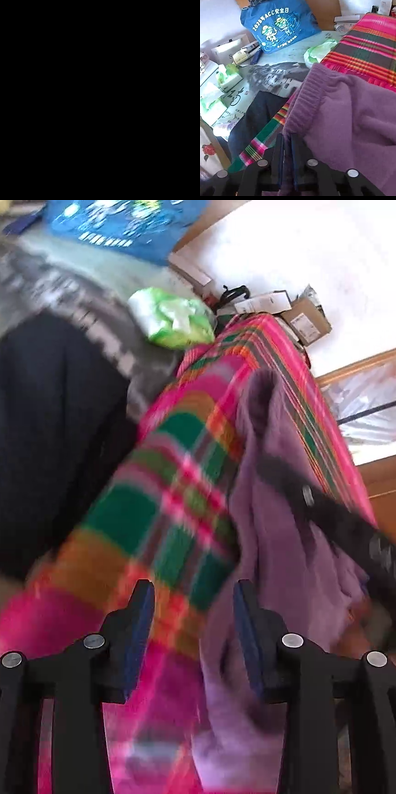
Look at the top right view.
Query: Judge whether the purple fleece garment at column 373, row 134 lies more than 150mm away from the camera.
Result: No.
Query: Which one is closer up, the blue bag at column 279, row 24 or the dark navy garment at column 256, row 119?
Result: The dark navy garment.
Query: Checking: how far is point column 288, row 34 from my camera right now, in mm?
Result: 500mm.
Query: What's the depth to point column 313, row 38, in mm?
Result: 526mm.
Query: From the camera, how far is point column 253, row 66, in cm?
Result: 53.4cm.
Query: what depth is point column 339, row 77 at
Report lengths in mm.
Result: 151mm.
